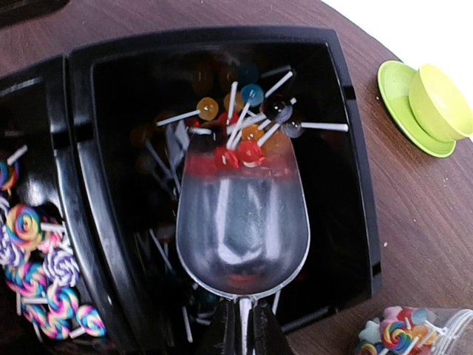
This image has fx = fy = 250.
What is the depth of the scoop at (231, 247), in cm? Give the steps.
Real size ~ 5.5 cm
Edges: (177, 250), (309, 243)
Apparent size = sqrt((309 - 177)**2 + (250 - 243)**2) = 132 px
Distance from the camera = focal length * real size / apparent size = 250 * 5.5 / 132 = 10.4 cm
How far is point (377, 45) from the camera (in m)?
0.324
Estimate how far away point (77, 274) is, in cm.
13.2
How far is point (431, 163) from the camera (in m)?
0.257
